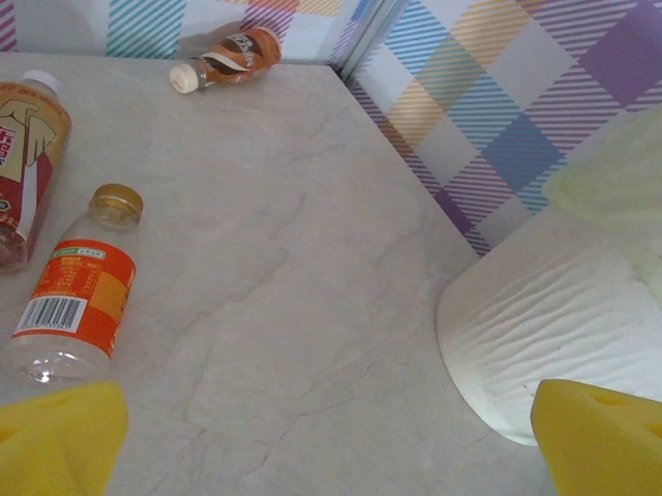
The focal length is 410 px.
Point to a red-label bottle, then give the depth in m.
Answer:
(26, 165), 0.285 m

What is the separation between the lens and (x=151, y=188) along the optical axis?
403 mm

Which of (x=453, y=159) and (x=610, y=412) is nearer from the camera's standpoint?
(x=610, y=412)

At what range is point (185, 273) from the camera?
37.1 centimetres

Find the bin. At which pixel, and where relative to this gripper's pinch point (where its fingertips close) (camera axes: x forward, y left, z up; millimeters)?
(538, 331), offset (275, -194, -40)

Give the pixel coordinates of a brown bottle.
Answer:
(230, 56)

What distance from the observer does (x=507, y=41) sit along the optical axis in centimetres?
58.3

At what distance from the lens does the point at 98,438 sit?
0.08 m

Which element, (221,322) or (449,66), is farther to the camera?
(449,66)

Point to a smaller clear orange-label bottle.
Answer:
(78,289)

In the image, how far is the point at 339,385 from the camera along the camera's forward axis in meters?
0.39

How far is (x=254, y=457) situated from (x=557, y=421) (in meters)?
0.28

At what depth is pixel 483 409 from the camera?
1.434 ft

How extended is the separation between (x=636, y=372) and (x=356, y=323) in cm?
24.3

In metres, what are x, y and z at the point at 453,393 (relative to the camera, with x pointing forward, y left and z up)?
(0.448, -0.142, -0.160)

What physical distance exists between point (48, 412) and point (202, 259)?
321 mm

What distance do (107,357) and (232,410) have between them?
10.9 centimetres

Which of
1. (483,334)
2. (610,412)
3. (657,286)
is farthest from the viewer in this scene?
(483,334)

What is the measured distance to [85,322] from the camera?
0.25m

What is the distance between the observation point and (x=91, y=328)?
0.25 meters

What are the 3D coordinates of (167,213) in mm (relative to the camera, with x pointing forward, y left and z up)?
(396, 154, 35)
